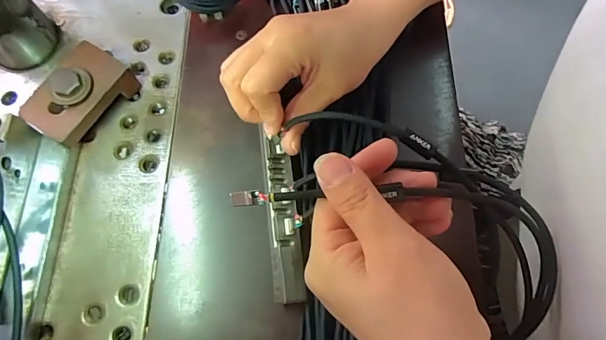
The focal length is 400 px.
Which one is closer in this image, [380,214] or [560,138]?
[380,214]

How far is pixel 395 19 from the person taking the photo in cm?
27.5

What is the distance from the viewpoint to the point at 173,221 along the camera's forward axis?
0.292 metres

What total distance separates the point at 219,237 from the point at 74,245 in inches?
4.04

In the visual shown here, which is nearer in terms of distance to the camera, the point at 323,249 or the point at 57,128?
the point at 323,249

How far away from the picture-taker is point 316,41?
0.786ft

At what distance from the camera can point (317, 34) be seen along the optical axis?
24.2 cm

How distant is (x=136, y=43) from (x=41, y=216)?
161 mm

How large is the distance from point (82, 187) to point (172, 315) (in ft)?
0.396

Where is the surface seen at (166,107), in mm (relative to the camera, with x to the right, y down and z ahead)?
(-111, -51, 324)

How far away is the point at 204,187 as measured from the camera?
30.0cm

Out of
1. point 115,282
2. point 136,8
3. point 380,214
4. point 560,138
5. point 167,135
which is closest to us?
point 380,214

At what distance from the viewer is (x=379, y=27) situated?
267 mm

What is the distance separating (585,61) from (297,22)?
172 mm

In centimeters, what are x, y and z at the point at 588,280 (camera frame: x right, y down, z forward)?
(15.3, 5.9, 21.4)

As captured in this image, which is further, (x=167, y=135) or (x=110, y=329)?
(x=167, y=135)

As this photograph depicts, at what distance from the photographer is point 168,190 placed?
30.1 cm

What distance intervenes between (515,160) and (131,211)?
42.4 cm

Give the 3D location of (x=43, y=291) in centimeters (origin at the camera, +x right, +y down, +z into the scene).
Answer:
(-17.7, 8.3, 27.2)

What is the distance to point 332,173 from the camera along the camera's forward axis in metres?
0.184

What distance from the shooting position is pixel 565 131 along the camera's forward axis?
246 mm

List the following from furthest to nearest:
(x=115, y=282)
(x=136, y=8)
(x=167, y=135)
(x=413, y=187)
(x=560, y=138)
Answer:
(x=136, y=8)
(x=167, y=135)
(x=115, y=282)
(x=560, y=138)
(x=413, y=187)

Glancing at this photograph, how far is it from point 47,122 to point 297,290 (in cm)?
21.7
